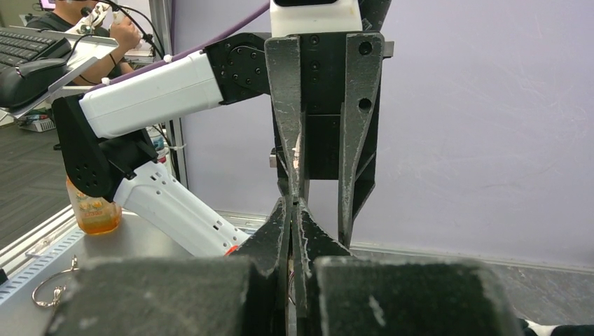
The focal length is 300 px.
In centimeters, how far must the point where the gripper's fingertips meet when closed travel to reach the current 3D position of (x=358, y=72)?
8.4

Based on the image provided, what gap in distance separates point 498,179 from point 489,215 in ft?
0.297

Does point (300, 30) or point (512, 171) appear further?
point (512, 171)

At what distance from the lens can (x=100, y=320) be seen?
30mm

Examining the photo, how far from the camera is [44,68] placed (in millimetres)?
402

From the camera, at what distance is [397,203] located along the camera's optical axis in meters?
0.701

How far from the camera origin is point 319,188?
0.712m

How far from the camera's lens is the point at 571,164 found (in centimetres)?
61.6

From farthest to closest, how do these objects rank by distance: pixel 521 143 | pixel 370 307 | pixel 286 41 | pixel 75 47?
pixel 521 143 > pixel 75 47 > pixel 286 41 > pixel 370 307

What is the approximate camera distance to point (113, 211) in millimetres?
662

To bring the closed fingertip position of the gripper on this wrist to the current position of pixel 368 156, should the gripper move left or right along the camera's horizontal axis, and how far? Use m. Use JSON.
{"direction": "right", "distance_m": 0.050}

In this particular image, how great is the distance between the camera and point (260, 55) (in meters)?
0.265

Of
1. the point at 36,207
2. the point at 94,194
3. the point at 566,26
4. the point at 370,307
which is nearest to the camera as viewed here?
the point at 370,307

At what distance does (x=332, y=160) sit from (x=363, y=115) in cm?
5.3

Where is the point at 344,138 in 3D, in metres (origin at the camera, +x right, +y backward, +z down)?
(0.027, -0.169, -0.017)

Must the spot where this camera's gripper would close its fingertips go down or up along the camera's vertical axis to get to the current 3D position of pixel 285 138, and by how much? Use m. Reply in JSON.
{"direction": "up", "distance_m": 0.034}

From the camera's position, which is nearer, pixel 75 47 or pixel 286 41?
pixel 286 41

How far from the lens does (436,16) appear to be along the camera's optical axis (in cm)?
53.9

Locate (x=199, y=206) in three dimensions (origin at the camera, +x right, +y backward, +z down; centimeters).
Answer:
(-13.0, -41.0, 5.1)

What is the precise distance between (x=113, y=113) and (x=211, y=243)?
194 mm

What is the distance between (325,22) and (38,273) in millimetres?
673

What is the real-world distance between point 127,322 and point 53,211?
2608 millimetres

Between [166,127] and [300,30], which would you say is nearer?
[300,30]

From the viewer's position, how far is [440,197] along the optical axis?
0.681 meters

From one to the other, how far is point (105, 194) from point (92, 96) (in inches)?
4.54

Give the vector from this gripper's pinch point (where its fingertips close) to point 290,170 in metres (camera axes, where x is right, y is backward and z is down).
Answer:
(-0.001, -0.015, -0.016)

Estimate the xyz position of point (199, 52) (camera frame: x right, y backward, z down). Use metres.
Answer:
(-0.090, -0.283, -0.110)
